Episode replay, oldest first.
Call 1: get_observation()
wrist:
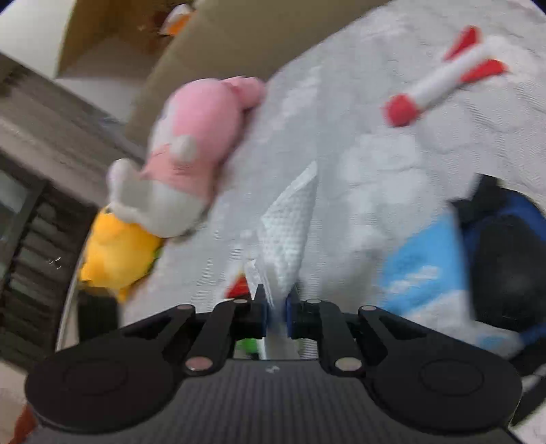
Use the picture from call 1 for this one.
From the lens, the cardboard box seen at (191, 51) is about 62 cm away.
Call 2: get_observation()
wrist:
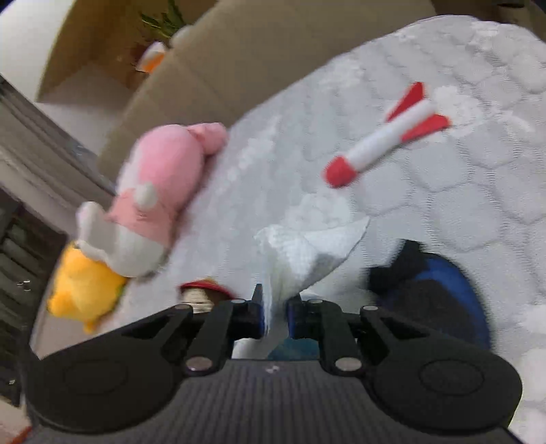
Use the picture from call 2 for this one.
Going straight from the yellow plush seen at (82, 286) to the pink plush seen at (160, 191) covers 37 cm.
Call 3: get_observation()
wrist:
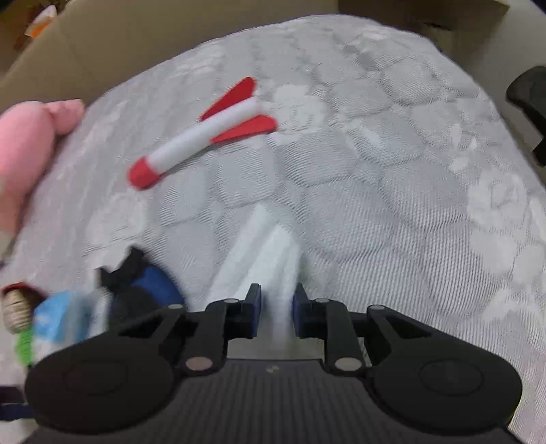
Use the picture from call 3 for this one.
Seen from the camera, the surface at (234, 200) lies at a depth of 22 cm.
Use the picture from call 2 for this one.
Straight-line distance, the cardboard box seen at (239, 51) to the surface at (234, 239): 55 cm.
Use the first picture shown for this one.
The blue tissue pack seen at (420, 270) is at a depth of 13 cm.
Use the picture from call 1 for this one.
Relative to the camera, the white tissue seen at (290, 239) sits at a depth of 13 cm.
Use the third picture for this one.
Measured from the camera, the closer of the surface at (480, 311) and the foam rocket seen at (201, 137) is the surface at (480, 311).
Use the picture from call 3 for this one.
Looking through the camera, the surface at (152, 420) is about 4 cm away.
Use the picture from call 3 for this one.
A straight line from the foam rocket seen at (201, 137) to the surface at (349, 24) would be 40 cm long.
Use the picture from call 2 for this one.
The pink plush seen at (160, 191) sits 51 cm from the camera.
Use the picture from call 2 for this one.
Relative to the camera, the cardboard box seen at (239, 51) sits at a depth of 57 cm.
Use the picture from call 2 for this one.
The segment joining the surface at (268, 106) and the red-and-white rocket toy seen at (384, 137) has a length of 45 cm.
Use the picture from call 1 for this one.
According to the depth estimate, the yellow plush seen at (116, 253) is 58 cm from the camera.
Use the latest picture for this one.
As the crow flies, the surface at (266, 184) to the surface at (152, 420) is 20 cm.
